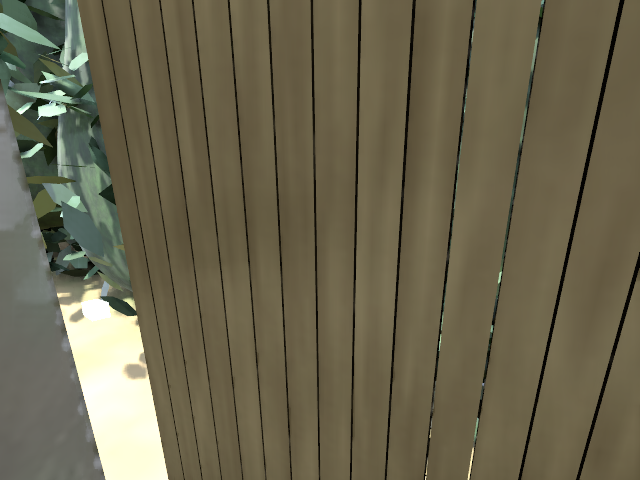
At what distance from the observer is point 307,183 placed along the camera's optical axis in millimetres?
208

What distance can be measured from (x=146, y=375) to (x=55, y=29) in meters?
1.77

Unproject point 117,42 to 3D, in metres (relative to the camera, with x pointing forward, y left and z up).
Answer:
(0.238, 0.132, 0.129)

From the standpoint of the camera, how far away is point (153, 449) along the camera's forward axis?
125.9 cm

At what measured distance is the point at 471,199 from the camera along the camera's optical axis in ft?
0.57

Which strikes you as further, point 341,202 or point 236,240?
point 236,240

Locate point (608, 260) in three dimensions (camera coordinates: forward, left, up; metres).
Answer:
(0.156, -0.124, -0.009)

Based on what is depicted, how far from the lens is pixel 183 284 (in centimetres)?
27.9

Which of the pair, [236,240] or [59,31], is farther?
[59,31]

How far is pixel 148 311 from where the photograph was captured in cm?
30.8

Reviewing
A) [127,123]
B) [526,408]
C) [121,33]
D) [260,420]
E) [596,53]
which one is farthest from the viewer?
[260,420]

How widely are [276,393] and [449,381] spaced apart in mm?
128

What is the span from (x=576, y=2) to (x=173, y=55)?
20.6 cm

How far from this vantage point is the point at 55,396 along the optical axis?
11.09 inches

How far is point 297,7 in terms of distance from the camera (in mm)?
182

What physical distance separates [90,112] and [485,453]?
1.84 metres

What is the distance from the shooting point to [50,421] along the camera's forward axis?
0.920 feet

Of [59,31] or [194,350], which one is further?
[59,31]

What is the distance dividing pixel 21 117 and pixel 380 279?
126.3 cm

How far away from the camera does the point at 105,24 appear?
0.781 ft

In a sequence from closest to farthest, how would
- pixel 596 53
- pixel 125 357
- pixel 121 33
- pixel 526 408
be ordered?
pixel 596 53
pixel 526 408
pixel 121 33
pixel 125 357

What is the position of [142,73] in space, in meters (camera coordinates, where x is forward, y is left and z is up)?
(0.236, 0.115, 0.108)

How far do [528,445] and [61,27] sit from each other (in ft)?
8.10
